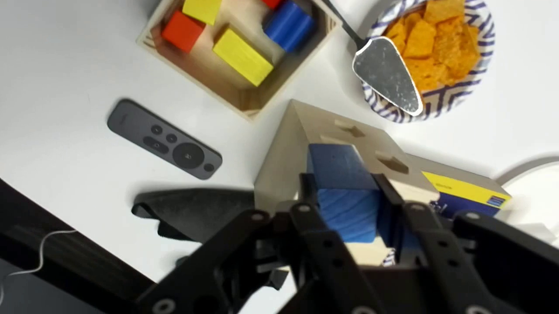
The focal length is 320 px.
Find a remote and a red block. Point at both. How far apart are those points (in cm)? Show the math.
Remote: pixel (134, 123), depth ≈ 37.8 cm
Red block: pixel (183, 29), depth ≈ 30.1 cm
Difference across the image ≈ 11.4 cm
Depth difference = 37.8 - 30.1 = 7.7 cm
Total distance = sqrt(difference across the image^2 + depth difference^2) = sqrt(11.4^2 + 7.7^2) = 13.8 cm
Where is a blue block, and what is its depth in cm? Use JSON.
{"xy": [350, 194], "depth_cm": 15.2}
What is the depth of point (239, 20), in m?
0.33
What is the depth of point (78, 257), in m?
1.54
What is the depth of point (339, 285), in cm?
7.8
